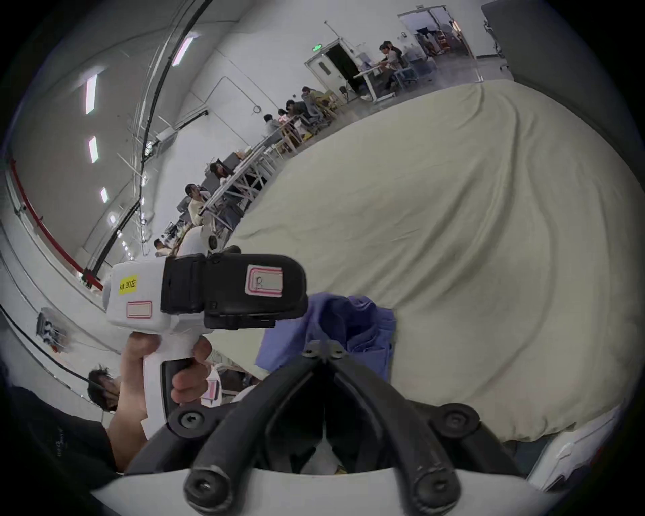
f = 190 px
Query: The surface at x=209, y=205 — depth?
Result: It's 136.2cm away.
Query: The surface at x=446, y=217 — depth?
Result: It's 31.6cm away.
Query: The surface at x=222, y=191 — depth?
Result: It's 118.9cm away.
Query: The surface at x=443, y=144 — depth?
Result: It's 42.8cm away.
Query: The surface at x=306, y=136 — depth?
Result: It's 426.3cm away.
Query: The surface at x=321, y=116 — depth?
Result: It's 390.4cm away.
